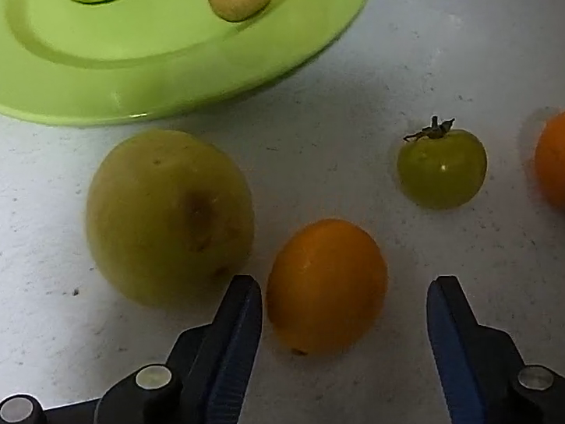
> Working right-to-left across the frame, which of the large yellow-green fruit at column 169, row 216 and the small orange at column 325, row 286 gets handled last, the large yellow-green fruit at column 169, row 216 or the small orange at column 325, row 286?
the large yellow-green fruit
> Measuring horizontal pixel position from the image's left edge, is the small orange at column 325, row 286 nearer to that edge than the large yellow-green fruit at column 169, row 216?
no
